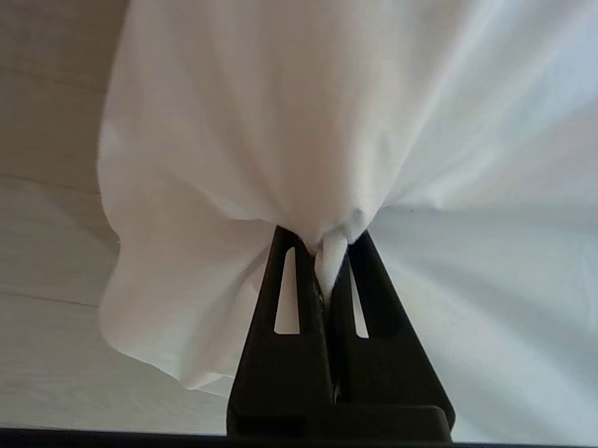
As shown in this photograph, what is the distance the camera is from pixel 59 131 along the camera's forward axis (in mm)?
713

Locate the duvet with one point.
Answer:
(266,111)

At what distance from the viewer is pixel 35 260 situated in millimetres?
660

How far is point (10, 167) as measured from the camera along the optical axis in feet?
2.25

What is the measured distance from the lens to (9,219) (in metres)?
0.68

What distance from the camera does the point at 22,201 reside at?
0.68m

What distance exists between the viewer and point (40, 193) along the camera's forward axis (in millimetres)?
684

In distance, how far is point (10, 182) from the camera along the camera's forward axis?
2.241ft
